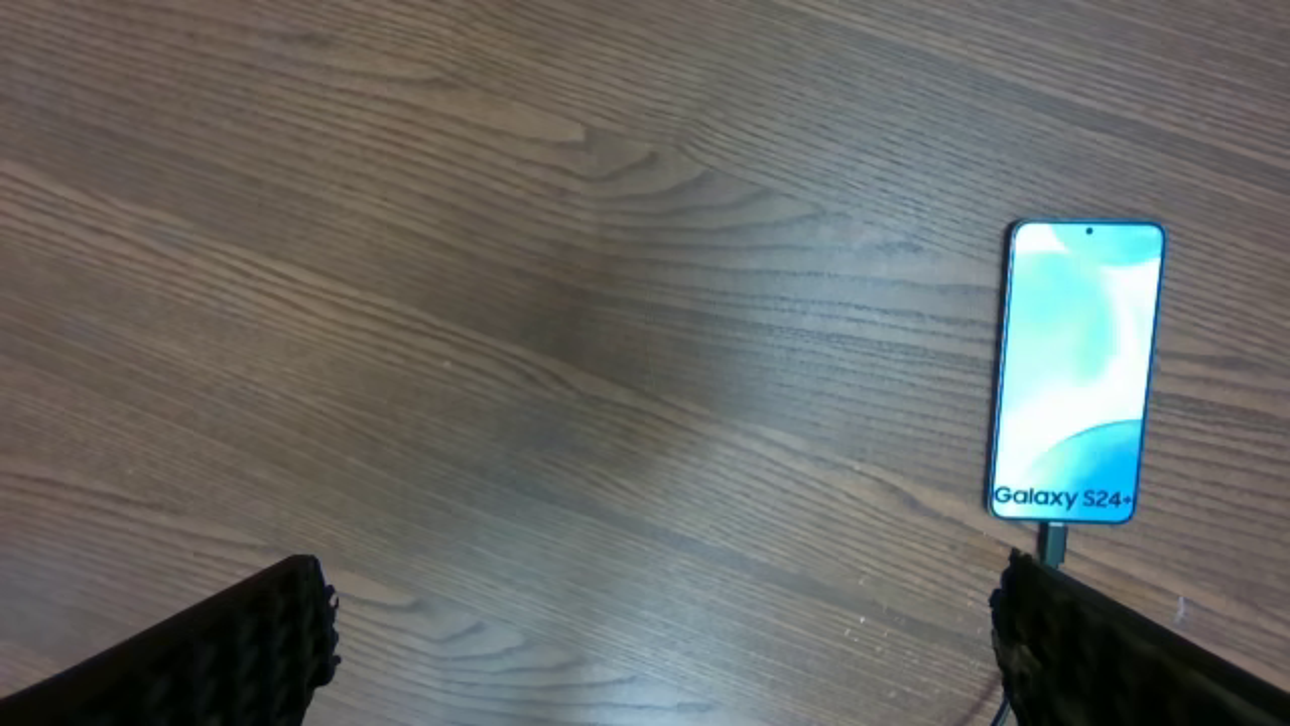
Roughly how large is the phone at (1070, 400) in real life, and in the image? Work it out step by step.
True span ~ 15.6 cm
Edge pixels: (1057, 521), (1090, 220)
Span in pixels = sqrt((1090 - 1057)**2 + (521 - 220)**2) = 303 px
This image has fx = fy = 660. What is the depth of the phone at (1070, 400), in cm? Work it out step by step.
Depth = focal length * true span / span in pixels = 660 * 15.6 / 303 = 34.0 cm
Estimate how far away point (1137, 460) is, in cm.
33.8
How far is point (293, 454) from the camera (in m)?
0.376
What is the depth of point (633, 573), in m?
0.372
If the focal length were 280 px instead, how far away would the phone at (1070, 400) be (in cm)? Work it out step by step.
Depth = focal length * true span / span in pixels = 280 * 15.6 / 303 = 14.4 cm
